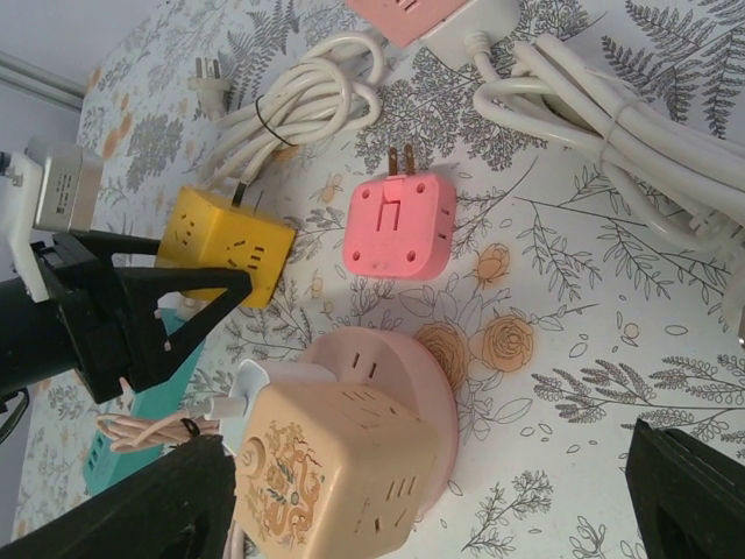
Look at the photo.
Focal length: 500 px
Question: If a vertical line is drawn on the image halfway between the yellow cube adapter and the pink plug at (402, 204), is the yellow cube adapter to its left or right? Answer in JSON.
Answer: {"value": "left"}

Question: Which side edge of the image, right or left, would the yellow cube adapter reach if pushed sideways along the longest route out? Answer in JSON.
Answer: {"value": "right"}

